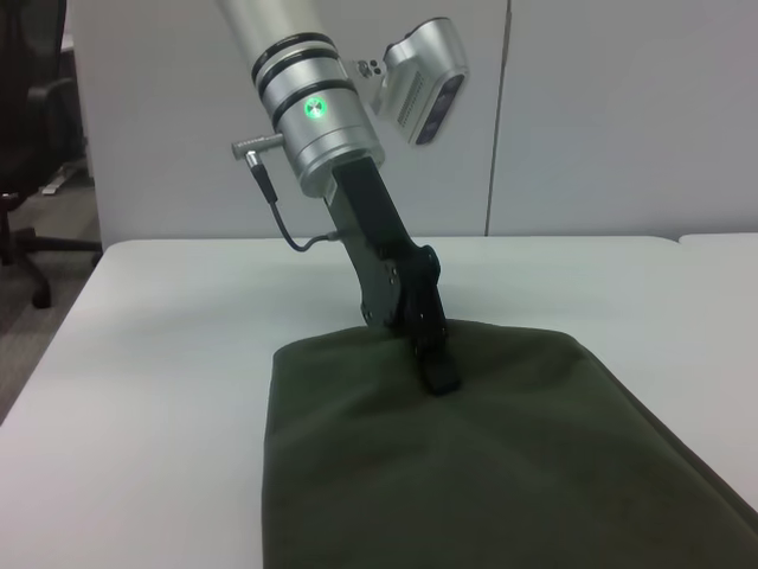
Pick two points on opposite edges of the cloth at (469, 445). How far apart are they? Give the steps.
Real span ≈ 23.5 cm
Opposite edges: (265, 445), (683, 445)
Span in the image = 683 - 265 = 418 px
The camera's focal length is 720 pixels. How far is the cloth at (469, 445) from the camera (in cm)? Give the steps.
Depth = focal length · real span / span in the image = 720 · 23.5 / 418 = 40.5 cm
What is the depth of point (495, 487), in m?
0.36
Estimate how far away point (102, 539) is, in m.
0.34
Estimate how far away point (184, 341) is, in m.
0.53
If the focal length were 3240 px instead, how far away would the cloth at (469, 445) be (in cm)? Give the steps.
Depth = focal length · real span / span in the image = 3240 · 23.5 / 418 = 182.2 cm
